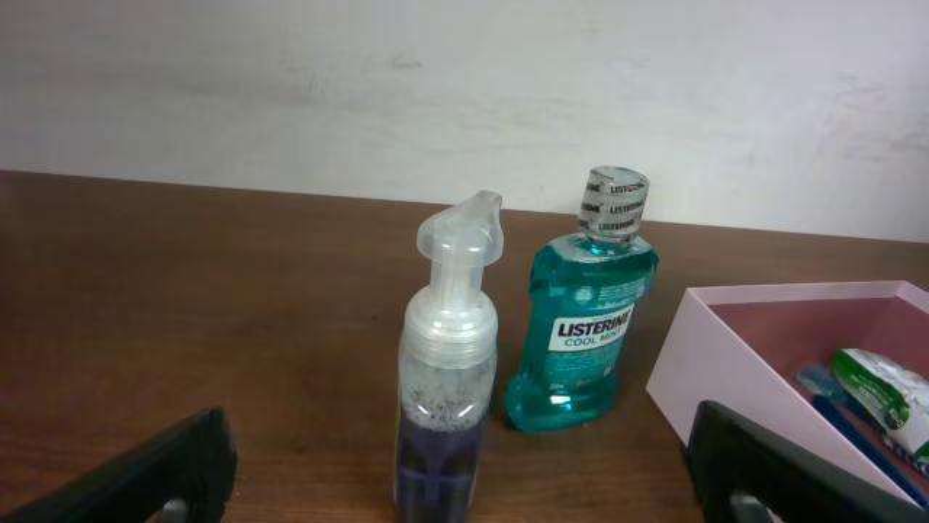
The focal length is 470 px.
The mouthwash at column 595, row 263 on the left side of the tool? no
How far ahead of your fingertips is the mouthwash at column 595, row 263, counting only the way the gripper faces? About 15.3 centimeters.
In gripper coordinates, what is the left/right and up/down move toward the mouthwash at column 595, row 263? Go 6.9 centimeters right and 3.8 centimeters down.
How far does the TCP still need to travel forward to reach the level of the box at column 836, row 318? Around 23.1 centimeters forward.
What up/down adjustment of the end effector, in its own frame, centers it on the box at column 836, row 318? Move 12.3 centimeters down.
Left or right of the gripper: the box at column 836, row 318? Right, judging by the image.
